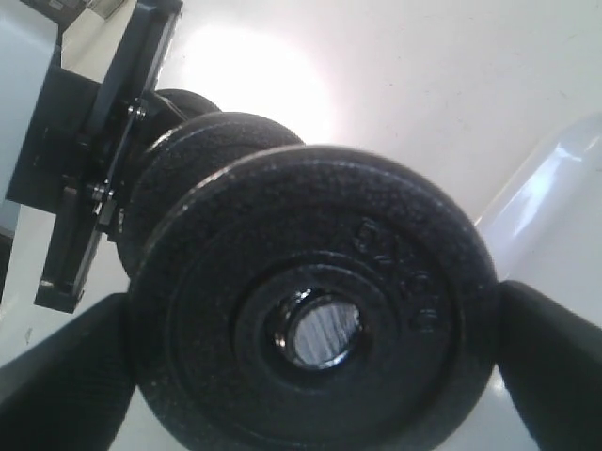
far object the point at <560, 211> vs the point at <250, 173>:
the point at <560, 211>
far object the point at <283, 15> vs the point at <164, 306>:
the point at <283, 15>
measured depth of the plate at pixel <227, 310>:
9.1 cm
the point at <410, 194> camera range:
8.9 cm
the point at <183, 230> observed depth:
8.8 cm
